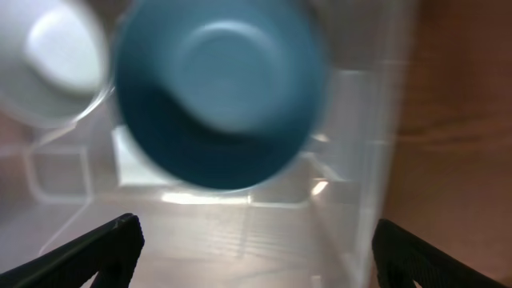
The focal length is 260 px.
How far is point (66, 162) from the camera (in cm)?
32.5
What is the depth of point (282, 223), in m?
0.337
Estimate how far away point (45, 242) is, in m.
0.359
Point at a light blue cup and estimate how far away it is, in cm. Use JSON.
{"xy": [221, 61], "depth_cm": 25.9}
